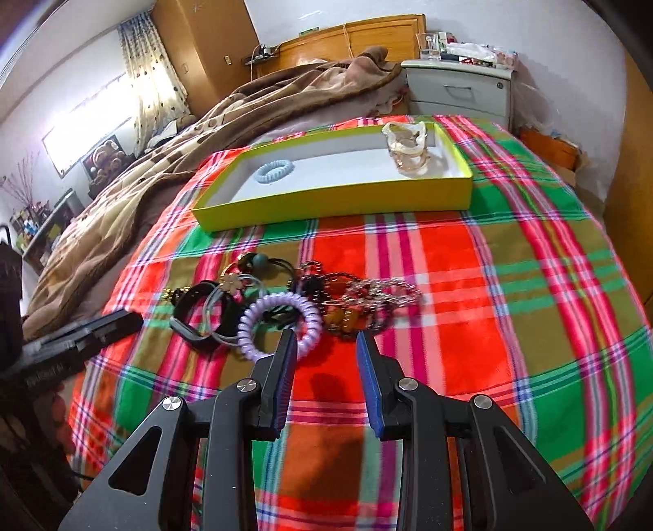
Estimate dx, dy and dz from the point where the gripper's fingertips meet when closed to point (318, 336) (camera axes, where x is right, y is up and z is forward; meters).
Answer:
(-0.005, 0.001, 0.012)

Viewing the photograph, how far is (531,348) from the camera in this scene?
10.7cm

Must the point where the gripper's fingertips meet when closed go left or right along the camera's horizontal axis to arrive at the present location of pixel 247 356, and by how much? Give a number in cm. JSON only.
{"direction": "left", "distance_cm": 4.7}

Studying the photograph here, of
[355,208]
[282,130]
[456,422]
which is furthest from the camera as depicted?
[282,130]

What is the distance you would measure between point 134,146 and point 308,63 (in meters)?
1.708

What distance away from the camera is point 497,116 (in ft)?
1.833

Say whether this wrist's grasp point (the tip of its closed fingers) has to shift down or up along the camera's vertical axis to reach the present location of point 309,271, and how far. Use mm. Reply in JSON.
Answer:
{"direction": "up", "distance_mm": 39}

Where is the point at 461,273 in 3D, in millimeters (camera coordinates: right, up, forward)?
(94, 0, 153)

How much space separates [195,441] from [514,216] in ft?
0.850

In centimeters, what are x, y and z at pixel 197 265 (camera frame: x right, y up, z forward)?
(-12.5, 0.9, 22.5)

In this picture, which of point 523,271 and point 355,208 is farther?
point 355,208

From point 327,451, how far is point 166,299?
19.9cm

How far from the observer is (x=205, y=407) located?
70 mm

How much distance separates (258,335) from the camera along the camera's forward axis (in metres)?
0.160

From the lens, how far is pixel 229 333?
15.7cm

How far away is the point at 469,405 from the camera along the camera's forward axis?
6.5 cm

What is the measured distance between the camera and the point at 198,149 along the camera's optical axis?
1.734 ft

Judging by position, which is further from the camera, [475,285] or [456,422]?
[475,285]

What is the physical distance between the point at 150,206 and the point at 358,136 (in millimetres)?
478

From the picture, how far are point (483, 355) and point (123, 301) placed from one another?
34.3 centimetres

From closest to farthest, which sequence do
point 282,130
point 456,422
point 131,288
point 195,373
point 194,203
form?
1. point 456,422
2. point 195,373
3. point 131,288
4. point 194,203
5. point 282,130

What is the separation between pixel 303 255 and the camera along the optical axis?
196mm

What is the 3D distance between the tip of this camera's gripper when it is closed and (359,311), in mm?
31

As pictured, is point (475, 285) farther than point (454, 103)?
No

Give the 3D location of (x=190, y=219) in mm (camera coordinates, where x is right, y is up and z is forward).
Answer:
(-180, 74, 299)

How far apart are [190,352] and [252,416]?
0.413 feet

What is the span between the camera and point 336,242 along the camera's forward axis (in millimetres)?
197
